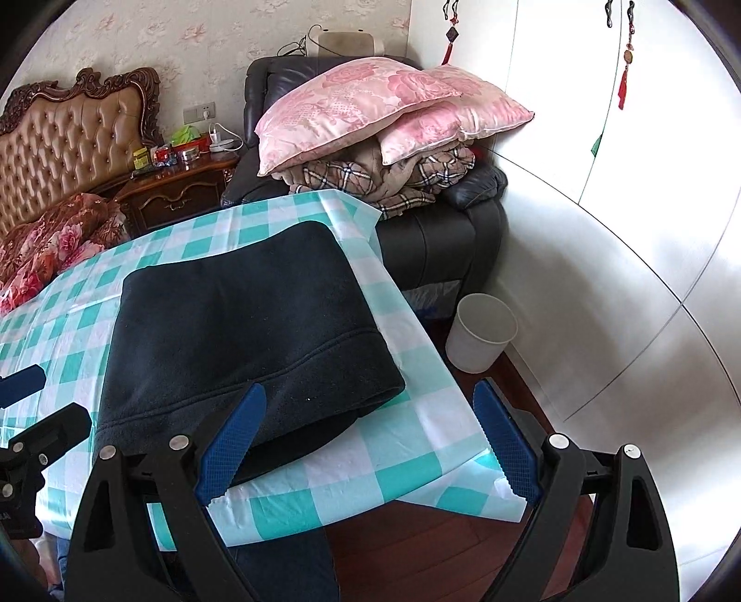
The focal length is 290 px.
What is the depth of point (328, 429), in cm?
20.9
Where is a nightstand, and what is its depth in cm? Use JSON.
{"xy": [186, 191], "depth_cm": 90.1}
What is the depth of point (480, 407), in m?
0.105
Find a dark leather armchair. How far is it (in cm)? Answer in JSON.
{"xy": [438, 249], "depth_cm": 82.2}
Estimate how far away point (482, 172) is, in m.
0.807
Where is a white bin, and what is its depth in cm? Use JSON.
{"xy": [485, 324], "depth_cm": 101.7}
